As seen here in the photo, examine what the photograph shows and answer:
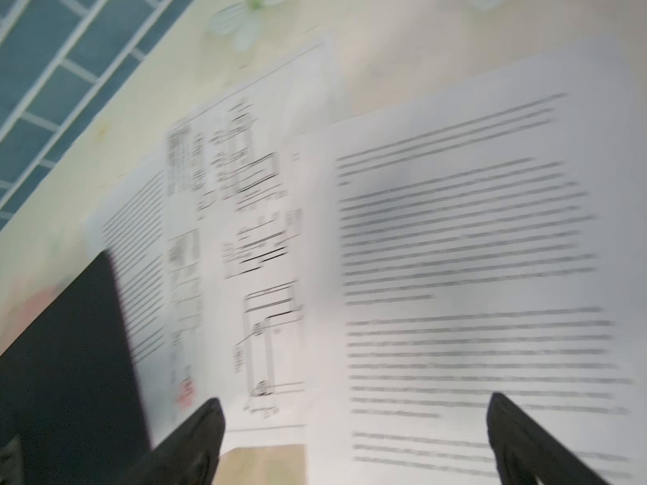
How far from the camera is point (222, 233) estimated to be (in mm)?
256

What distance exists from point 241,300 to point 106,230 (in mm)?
222

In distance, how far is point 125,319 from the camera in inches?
11.66

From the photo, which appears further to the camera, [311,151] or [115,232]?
[115,232]

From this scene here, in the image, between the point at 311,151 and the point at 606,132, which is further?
the point at 311,151

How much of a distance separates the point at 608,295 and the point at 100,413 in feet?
1.370

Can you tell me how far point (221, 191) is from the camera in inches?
10.51

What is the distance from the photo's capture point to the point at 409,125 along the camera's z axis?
7.51 inches

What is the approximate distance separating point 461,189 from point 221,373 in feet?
0.730

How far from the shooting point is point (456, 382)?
14.7 cm

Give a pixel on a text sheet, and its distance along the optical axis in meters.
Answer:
(482,273), 0.152 meters

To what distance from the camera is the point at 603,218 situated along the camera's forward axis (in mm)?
130

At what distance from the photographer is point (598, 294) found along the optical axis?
125 mm

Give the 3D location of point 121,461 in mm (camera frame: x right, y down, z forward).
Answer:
(-182, 186, 260)

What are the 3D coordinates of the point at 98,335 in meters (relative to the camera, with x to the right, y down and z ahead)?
(-0.234, 0.092, 0.308)

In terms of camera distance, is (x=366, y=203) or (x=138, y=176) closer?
(x=366, y=203)

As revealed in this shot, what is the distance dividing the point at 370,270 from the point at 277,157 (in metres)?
0.125

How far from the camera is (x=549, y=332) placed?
132 millimetres
